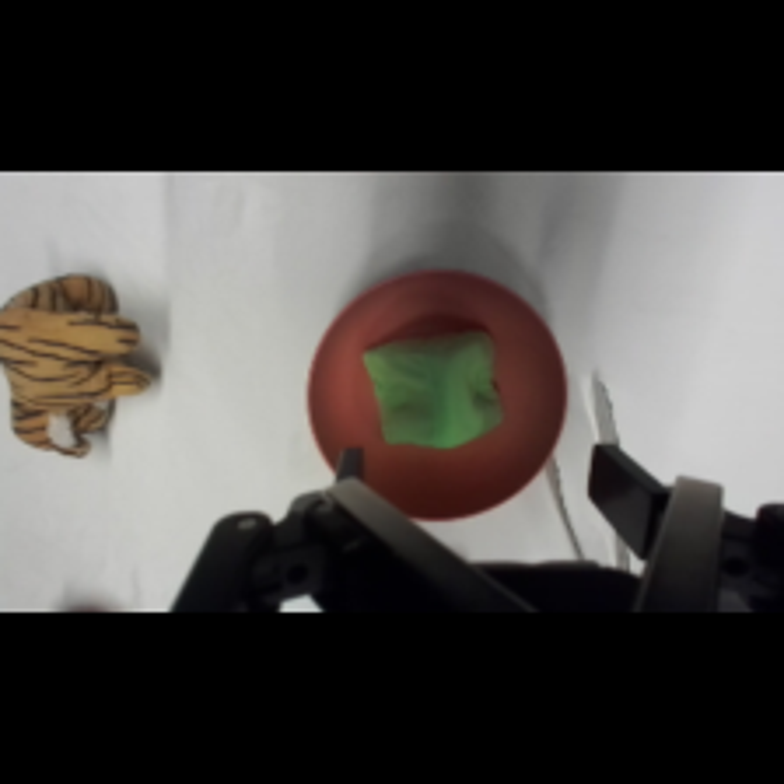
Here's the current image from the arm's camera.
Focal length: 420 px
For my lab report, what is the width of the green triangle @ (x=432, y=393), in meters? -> 0.094 meters or so.
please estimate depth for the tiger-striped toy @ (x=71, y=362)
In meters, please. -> Looks like 0.282 meters.
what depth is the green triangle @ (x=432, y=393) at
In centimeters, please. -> Somewhere near 30.6 centimeters.
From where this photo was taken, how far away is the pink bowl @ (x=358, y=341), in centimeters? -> Its depth is about 32.2 centimeters.
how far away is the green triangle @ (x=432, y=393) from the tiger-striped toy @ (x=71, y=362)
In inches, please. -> The distance is about 9.6 inches.
